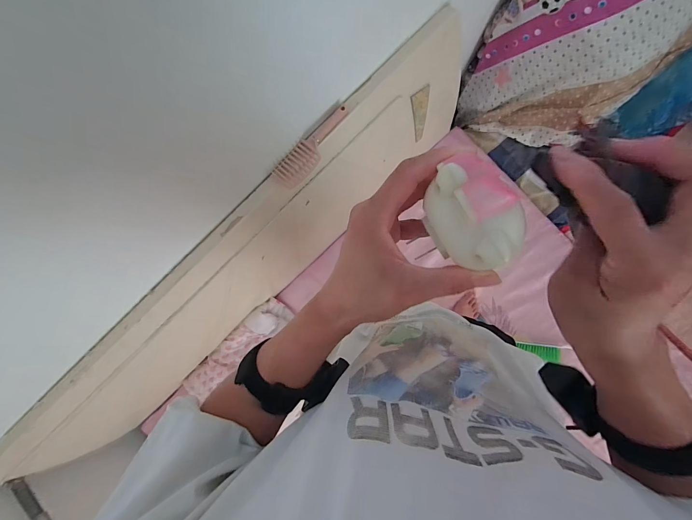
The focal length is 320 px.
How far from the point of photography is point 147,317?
833mm

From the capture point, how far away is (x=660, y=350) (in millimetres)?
217

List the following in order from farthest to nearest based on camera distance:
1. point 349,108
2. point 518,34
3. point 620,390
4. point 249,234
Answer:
1. point 518,34
2. point 249,234
3. point 349,108
4. point 620,390

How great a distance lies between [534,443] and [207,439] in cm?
24.6

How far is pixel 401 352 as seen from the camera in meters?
0.32

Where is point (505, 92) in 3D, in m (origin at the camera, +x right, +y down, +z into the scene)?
(0.580, -0.608, 1.146)

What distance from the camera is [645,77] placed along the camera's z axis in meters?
0.96

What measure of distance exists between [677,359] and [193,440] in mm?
1656

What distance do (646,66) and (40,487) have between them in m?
2.18

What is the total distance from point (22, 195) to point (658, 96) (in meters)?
1.71

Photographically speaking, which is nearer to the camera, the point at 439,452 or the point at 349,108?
the point at 439,452

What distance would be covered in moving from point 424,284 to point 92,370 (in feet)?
3.29

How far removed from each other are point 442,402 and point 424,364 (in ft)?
0.17

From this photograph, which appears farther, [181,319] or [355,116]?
[181,319]

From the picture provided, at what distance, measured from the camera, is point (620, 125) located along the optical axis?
1.16 metres

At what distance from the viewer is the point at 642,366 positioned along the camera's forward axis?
210 mm

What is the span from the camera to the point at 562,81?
3.316 feet

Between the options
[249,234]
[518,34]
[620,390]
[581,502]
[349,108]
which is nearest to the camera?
[581,502]

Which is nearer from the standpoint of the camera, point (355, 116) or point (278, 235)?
point (355, 116)

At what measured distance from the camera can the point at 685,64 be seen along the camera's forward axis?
96.6 cm

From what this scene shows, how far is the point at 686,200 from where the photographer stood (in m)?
0.16

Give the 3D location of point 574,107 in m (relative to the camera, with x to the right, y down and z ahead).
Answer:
(0.747, -0.499, 1.033)

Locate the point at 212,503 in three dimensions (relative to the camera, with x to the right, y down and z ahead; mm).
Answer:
(-81, 147, 191)
